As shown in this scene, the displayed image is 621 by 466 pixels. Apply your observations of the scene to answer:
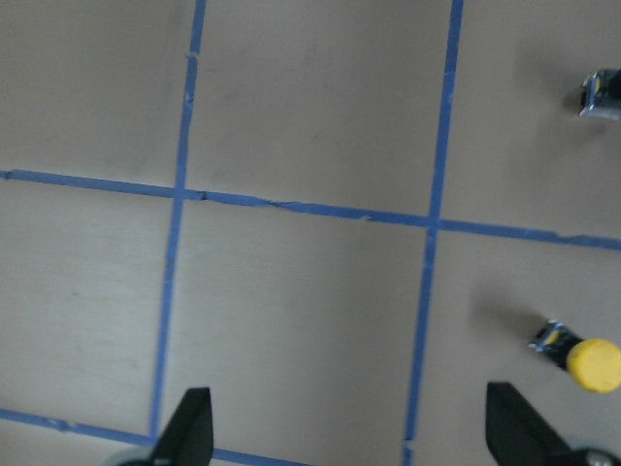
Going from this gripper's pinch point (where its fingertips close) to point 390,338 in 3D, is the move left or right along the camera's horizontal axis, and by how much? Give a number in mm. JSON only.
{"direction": "right", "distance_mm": 57}

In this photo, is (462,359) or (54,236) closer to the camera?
(462,359)

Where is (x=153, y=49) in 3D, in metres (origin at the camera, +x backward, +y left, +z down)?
(-0.433, 0.157, -0.175)

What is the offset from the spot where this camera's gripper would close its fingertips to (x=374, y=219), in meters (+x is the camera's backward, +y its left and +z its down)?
(-0.250, -0.042, -0.069)

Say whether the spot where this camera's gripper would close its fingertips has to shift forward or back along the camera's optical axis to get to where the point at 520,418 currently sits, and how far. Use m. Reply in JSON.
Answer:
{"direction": "back", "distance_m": 0.038}

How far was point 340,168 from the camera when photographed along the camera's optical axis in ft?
1.355

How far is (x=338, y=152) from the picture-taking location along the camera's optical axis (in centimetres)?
41.3

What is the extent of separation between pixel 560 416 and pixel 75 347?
0.457 m

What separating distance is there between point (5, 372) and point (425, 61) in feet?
1.669

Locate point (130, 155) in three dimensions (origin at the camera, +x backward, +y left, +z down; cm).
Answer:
(-43.5, 18.0, -7.2)

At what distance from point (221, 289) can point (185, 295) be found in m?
0.036

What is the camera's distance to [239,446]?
1.388 ft

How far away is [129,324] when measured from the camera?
1.425 ft

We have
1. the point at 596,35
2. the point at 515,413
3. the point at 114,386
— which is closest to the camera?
the point at 515,413

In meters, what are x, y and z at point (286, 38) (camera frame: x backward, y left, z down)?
(-0.419, 0.028, -0.179)

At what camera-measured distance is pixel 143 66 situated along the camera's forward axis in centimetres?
43.4

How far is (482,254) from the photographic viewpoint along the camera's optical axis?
39.9 centimetres

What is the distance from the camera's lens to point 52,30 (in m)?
0.444

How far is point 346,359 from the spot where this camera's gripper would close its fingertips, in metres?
0.260

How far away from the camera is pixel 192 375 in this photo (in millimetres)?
428

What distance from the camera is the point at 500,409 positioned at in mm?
134

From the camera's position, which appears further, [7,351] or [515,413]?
[7,351]

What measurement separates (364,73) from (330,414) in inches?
12.40

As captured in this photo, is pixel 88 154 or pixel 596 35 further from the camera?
pixel 88 154

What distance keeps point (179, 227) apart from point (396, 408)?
263mm

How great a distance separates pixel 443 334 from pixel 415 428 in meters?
0.089

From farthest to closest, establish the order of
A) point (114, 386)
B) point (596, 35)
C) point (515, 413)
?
1. point (114, 386)
2. point (596, 35)
3. point (515, 413)
